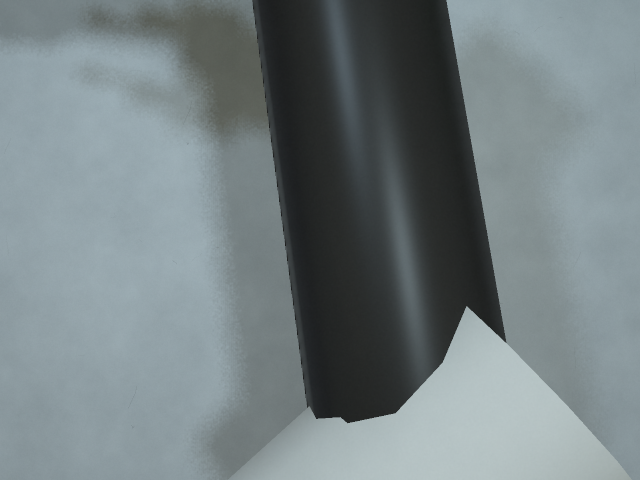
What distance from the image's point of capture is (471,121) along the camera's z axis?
1.761ft

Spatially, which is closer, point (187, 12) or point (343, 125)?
point (343, 125)

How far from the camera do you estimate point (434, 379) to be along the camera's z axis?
0.162 metres

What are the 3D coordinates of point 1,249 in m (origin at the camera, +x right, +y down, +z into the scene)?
(-0.273, 0.008, 0.539)

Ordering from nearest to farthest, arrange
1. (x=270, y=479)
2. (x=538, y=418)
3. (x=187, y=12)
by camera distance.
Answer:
(x=538, y=418)
(x=270, y=479)
(x=187, y=12)

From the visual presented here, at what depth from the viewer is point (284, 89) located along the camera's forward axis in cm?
18.6

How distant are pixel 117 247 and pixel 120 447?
173 millimetres

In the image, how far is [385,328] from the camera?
165 millimetres

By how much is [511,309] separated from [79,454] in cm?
39.3

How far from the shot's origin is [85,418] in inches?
21.37

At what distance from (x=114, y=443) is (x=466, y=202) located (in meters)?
0.465

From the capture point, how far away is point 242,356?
542mm

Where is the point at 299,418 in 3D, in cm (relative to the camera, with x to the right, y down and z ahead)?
(-0.6, 5.3, 18.7)

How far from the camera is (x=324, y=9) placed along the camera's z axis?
0.581 feet

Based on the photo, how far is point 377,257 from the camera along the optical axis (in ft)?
0.549

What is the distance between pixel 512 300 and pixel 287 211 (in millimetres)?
399

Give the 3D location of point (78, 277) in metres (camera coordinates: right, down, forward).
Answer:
(-0.207, 0.032, 0.540)

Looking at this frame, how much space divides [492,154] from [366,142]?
0.393 metres

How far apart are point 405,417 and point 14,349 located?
0.478m

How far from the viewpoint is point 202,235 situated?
0.539m

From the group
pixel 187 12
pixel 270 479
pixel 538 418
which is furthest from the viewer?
pixel 187 12
